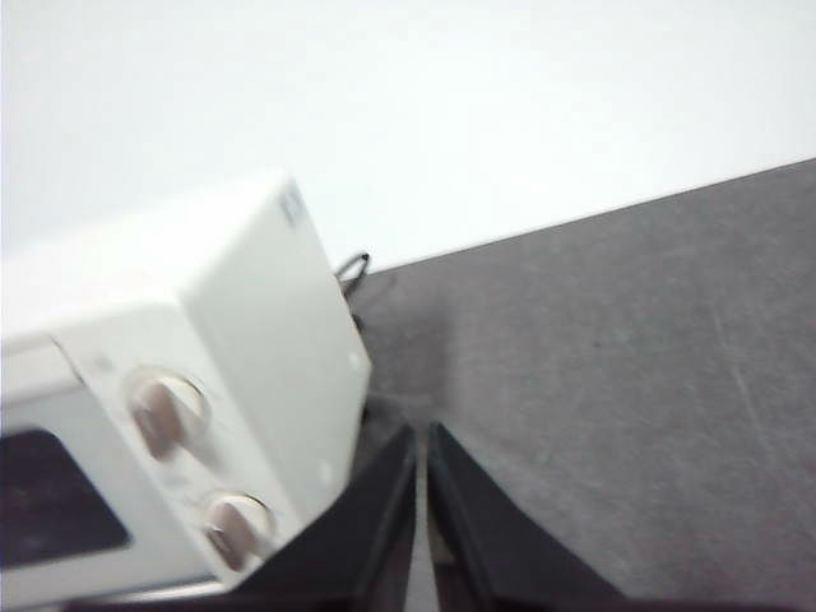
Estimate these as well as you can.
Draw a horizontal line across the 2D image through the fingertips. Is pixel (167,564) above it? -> no
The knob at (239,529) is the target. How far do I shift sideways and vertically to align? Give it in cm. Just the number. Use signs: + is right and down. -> (-9.1, 13.8)
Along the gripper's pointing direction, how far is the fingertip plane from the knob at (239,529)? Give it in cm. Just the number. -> 12.5
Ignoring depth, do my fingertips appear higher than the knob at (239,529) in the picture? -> yes
